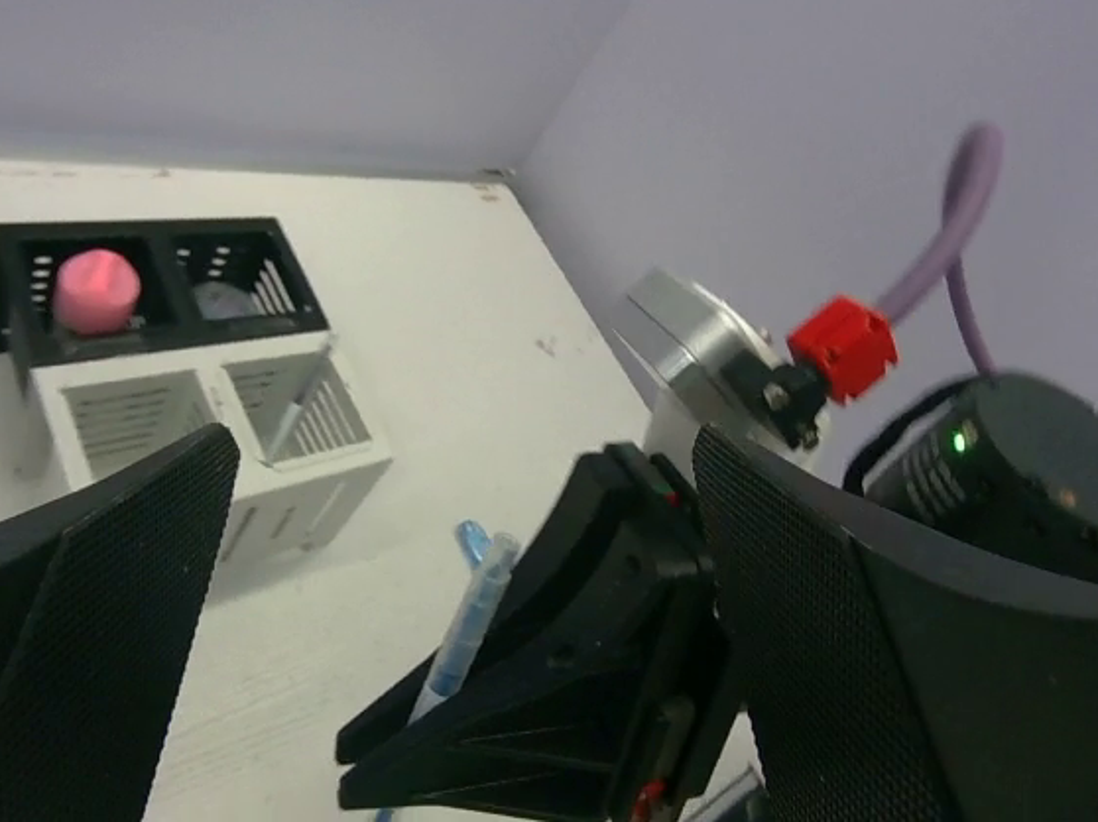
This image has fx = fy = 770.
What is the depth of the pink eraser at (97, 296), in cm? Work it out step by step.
Actual span: about 4.8 cm
Edge pixels: (97, 250), (97, 333)
Span in the image = 333 - 250 = 83 px
Distance from the camera = focal length * actual span / span in the image = 770 * 4.8 / 83 = 44.5 cm
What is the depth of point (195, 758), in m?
0.456
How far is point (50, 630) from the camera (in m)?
0.090
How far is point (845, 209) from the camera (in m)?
0.733
